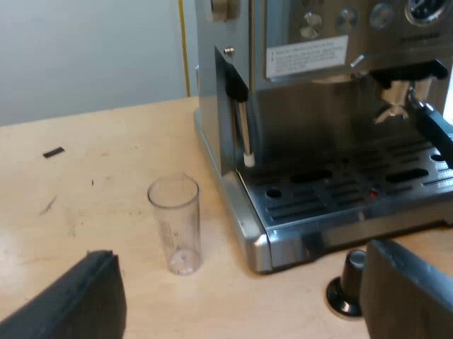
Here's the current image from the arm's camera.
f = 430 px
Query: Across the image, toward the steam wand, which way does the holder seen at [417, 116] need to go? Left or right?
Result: left
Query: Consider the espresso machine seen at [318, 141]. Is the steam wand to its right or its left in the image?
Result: left
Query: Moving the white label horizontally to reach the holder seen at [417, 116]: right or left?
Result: right
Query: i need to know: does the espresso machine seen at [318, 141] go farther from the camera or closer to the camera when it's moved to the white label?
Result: closer
